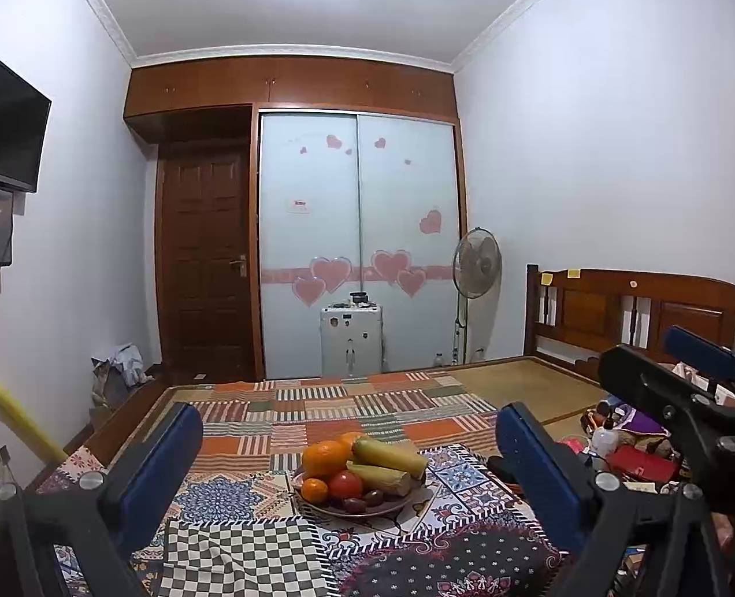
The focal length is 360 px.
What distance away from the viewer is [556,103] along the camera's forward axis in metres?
1.472

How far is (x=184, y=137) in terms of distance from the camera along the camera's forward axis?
251.0 cm

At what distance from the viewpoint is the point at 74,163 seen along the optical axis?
1337mm

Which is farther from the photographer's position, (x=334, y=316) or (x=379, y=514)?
(x=334, y=316)

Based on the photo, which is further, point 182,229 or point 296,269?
point 182,229

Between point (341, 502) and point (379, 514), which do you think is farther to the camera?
point (341, 502)

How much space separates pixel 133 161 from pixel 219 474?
272.3 cm

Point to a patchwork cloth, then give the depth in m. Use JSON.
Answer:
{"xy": [246, 579], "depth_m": 0.272}

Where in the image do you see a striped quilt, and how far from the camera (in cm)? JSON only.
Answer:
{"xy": [350, 405], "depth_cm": 127.5}

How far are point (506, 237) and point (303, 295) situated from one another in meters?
1.384

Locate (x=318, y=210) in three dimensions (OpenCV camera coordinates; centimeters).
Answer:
(-32.8, -60.2, 235.3)

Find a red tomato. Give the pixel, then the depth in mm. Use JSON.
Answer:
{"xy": [345, 484], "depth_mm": 426}

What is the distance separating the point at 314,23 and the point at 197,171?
5.121 feet

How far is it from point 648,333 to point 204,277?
298.8 centimetres

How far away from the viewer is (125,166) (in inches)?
81.56

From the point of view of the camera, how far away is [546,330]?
174.0 cm

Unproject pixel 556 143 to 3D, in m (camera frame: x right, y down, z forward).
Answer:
(0.995, -0.809, 1.538)

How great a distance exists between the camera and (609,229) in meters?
1.290

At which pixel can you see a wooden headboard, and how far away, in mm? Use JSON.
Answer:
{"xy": [639, 307], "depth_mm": 1168}

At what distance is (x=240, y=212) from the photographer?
2752 millimetres

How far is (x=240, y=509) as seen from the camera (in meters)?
0.413
